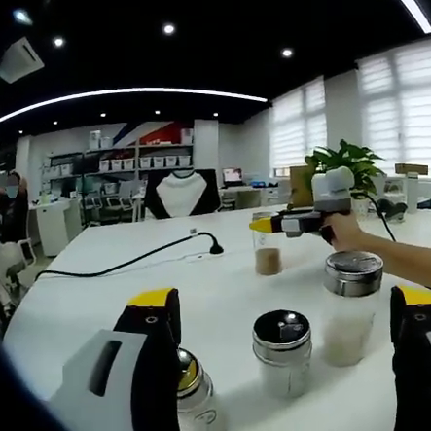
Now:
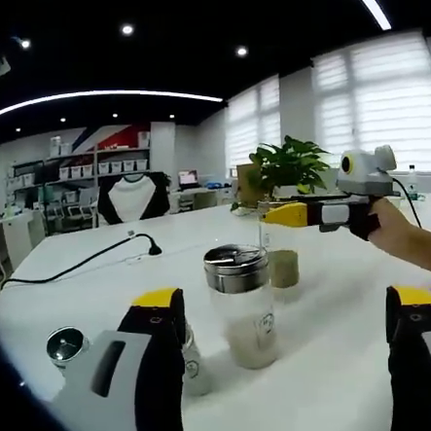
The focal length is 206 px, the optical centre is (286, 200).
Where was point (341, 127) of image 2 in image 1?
[388, 132]
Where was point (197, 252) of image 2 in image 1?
hidden
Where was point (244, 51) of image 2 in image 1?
[289, 52]
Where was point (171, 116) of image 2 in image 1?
[215, 114]
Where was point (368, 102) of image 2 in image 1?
[413, 107]
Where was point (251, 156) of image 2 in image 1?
[306, 158]
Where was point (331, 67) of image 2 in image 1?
[375, 70]
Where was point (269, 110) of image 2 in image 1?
[314, 112]
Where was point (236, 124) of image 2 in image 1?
[281, 124]
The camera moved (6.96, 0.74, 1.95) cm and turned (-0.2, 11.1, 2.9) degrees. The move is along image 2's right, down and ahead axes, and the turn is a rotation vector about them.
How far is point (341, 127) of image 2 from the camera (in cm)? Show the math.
In image 1: (388, 132)
Lens distortion: too large to triangulate
Depth ≈ 243.5 cm
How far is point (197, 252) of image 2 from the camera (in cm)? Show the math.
In image 1: hidden, so can't triangulate
Depth ≈ 47.8 cm
